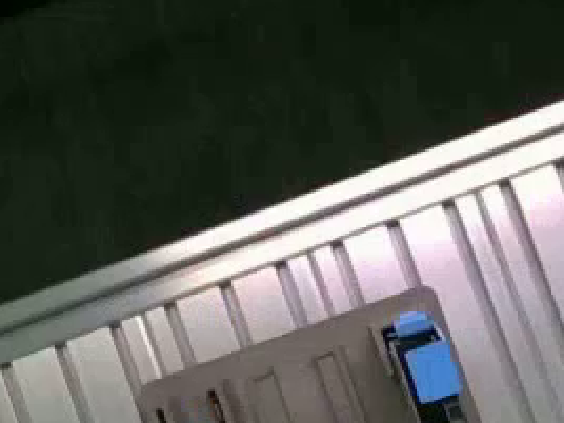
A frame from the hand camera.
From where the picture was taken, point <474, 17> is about 119 cm away.
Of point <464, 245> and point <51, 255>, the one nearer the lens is point <464, 245>.
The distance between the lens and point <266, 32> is 124 cm.
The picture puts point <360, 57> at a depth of 121 cm.
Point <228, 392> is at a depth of 34 cm.
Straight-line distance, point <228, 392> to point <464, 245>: 12 cm.
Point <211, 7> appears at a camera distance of 125 cm.
